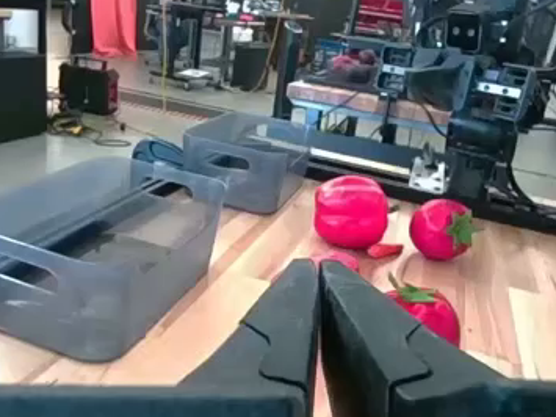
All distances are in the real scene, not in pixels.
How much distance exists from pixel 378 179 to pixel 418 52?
0.777 ft

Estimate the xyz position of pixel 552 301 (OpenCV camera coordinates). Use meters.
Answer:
(0.278, 0.094, 0.517)

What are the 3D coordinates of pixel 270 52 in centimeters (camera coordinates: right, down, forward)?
(-7.3, -142.7, 461.1)

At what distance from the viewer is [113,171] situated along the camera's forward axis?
50.5 cm

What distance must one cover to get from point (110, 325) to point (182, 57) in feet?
16.166

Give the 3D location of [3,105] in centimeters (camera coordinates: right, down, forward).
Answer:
(-187.2, -70.2, 341.7)

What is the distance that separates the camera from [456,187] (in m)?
0.731

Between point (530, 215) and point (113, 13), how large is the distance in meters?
4.708

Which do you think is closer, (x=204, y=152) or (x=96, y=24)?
(x=204, y=152)

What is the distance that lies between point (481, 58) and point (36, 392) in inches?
23.81

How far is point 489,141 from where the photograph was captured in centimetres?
68.4

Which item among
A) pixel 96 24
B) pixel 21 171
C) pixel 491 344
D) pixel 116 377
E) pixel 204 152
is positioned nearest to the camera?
pixel 116 377

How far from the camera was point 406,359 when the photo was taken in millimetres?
64

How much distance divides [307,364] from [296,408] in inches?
1.12

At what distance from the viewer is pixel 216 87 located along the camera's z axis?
195.59 inches

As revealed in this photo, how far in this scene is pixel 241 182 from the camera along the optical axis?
0.613m

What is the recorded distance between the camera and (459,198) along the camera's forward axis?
0.733 metres

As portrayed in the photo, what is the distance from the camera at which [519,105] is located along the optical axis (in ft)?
1.727

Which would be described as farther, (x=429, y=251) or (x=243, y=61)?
(x=243, y=61)

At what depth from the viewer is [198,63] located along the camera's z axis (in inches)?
194.37

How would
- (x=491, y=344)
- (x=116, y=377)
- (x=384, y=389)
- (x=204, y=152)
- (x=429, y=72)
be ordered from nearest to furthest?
(x=384, y=389) → (x=116, y=377) → (x=491, y=344) → (x=429, y=72) → (x=204, y=152)

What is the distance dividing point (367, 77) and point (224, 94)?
314.1 cm

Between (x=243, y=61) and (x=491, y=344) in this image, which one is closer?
(x=491, y=344)
